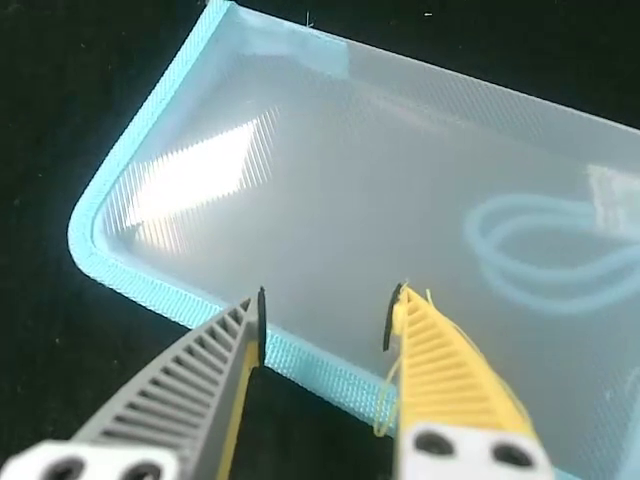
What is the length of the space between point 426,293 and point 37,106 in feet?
0.626

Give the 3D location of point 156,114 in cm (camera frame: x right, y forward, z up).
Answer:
(-6.2, 18.6, 4.9)

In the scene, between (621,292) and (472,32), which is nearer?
(621,292)

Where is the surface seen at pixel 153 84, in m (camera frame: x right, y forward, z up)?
(-0.071, 0.210, 0.069)

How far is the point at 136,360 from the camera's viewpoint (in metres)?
0.165

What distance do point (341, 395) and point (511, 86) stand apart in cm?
15.4

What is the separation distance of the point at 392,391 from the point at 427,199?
0.070 metres

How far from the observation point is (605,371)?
0.476 feet

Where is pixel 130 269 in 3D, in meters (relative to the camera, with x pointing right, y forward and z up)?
(-0.064, 0.164, -0.013)

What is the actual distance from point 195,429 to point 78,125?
6.77 inches

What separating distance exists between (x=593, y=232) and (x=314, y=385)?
0.111 metres

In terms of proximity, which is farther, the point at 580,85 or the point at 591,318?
the point at 580,85

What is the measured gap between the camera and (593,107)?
0.201 m

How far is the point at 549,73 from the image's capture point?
0.209 metres

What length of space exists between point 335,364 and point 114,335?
0.083 meters

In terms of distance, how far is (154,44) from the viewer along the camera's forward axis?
221 mm

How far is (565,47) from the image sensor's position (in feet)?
0.706

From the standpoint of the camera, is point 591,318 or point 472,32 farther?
point 472,32

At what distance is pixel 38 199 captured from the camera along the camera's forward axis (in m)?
0.192

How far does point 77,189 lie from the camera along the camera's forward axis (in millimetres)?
192

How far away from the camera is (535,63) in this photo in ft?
0.694
